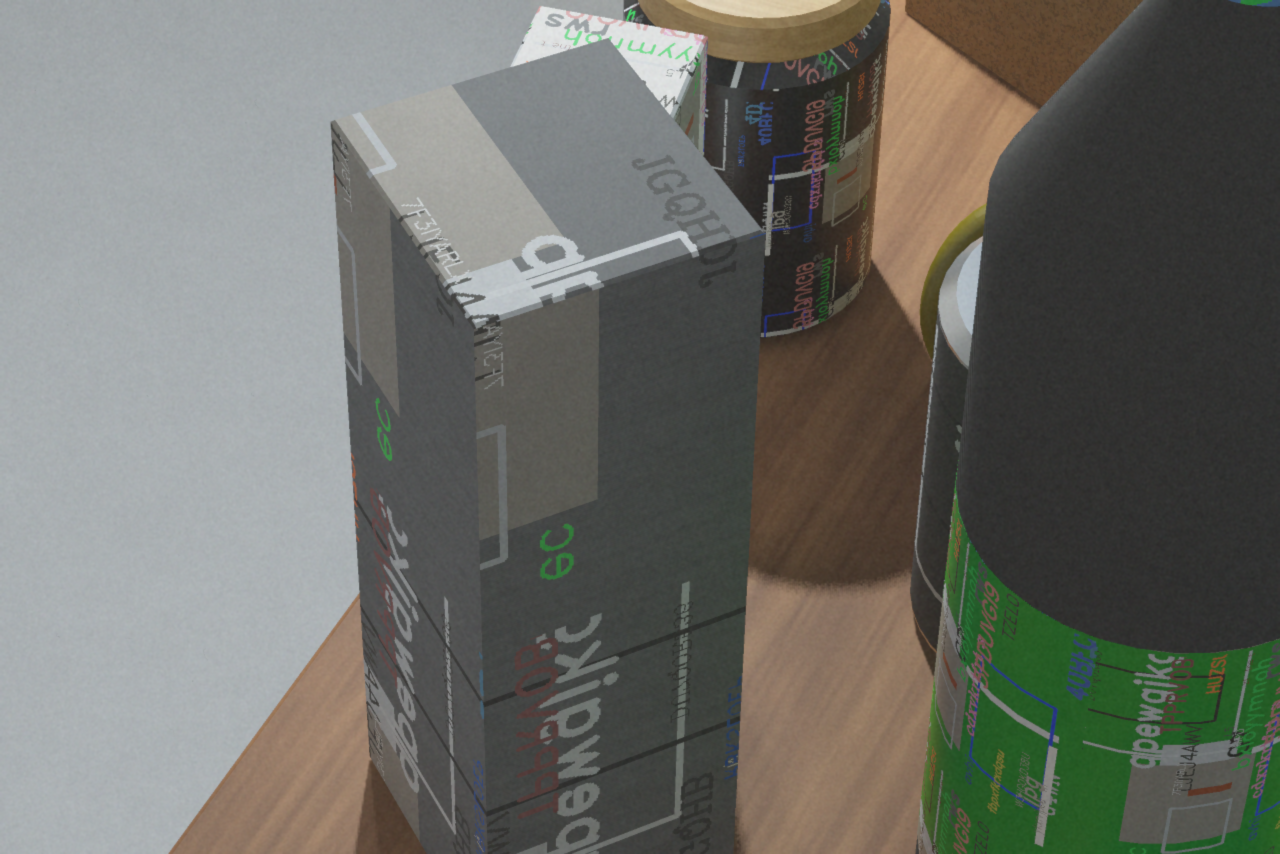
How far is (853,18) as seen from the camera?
92.3cm

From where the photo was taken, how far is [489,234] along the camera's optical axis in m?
0.709

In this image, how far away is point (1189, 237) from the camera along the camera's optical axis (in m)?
0.640

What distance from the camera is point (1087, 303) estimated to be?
65.2 centimetres

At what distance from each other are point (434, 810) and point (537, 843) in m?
0.036

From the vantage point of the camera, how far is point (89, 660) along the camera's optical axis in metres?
1.874

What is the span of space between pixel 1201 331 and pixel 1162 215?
0.023 metres

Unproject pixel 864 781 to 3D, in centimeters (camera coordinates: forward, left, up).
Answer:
(87.6, -5.6, -8.9)

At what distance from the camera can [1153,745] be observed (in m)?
0.720

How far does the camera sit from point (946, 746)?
30.19 inches

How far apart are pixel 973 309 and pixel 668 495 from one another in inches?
4.85

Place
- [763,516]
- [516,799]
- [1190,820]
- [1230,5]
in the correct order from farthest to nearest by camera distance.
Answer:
[763,516] > [516,799] > [1190,820] > [1230,5]

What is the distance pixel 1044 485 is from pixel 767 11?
26.2 cm

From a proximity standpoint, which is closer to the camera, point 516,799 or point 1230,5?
point 1230,5

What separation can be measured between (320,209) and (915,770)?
1.309 m

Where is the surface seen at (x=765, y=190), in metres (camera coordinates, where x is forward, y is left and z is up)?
(0.947, -0.034, 0.064)

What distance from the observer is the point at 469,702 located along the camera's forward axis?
778 mm

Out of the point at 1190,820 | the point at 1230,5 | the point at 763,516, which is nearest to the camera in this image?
the point at 1230,5

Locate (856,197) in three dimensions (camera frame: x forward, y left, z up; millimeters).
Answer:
(967, -60, 64)

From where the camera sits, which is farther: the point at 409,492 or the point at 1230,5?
the point at 409,492

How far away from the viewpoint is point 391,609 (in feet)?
2.672

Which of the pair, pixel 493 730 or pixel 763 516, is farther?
pixel 763 516

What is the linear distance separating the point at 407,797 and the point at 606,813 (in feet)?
0.209
